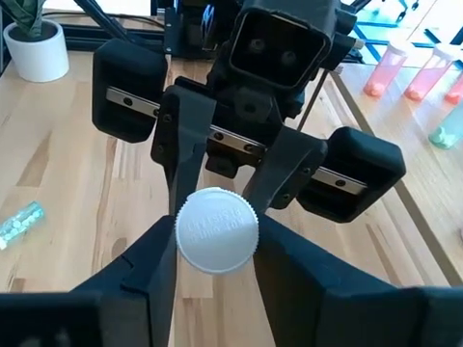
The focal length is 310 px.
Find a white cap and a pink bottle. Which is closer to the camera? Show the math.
White cap: at (216, 223), depth ≈ 9.6 cm
Pink bottle: at (446, 52), depth ≈ 33.4 cm
Comparison: 9.6 < 33.4
Closer: white cap
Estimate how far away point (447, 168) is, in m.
0.306
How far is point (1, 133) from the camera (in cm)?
47.4
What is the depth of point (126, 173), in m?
0.449
